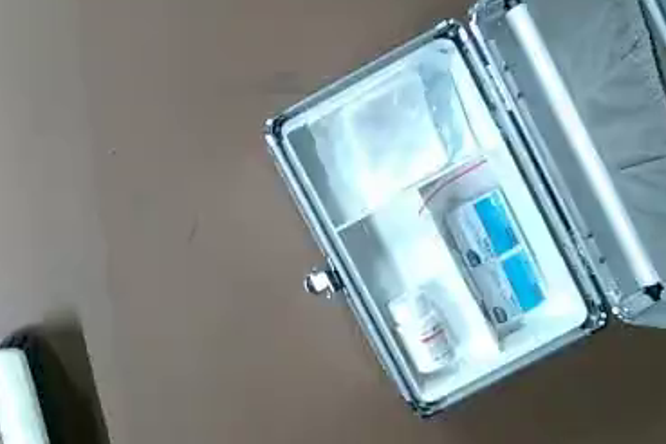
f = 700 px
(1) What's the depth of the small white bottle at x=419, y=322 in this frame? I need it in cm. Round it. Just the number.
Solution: 53
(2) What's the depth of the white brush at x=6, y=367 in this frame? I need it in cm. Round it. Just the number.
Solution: 60
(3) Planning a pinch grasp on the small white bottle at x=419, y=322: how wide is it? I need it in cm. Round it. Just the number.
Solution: 4
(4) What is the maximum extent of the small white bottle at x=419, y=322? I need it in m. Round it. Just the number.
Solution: 0.06
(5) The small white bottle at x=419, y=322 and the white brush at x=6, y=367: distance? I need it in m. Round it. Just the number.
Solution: 0.35
